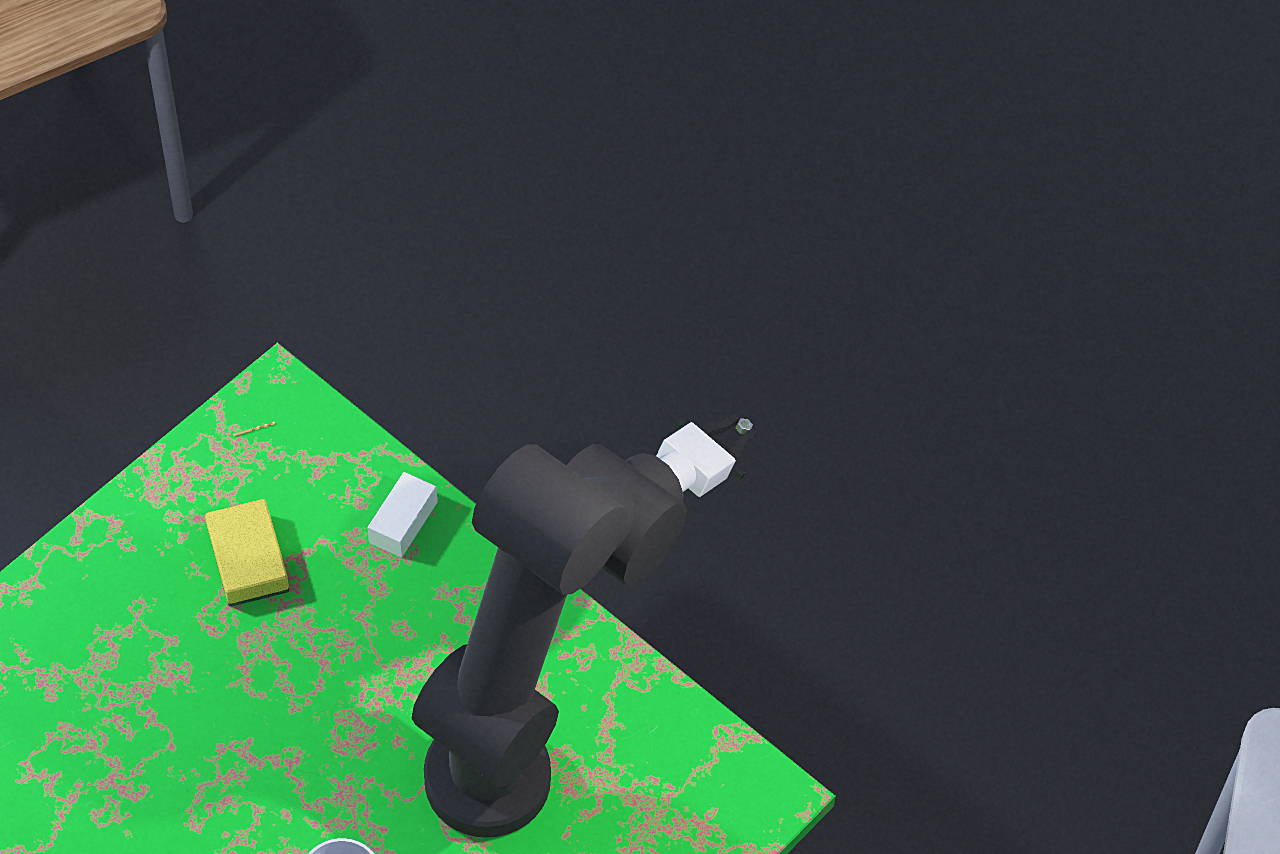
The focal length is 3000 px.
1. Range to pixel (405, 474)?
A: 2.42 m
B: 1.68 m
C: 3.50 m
C
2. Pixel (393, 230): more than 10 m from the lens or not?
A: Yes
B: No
B
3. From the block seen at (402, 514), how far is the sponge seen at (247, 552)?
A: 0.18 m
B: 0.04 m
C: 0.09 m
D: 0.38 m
A
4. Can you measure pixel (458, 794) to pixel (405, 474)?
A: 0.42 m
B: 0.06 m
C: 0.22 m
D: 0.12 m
A
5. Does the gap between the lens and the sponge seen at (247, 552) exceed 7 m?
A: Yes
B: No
B
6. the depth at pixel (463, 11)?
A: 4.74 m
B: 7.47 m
A
